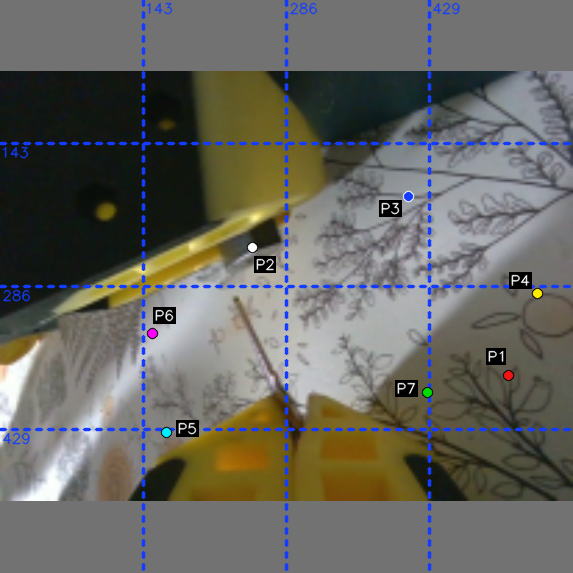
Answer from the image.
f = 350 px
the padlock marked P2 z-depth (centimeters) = 8
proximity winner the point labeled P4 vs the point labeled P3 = point labeled P4
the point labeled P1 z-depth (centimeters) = 7
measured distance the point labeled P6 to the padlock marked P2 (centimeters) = 13
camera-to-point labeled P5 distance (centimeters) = 15
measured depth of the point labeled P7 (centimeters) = 8
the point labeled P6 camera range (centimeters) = 18
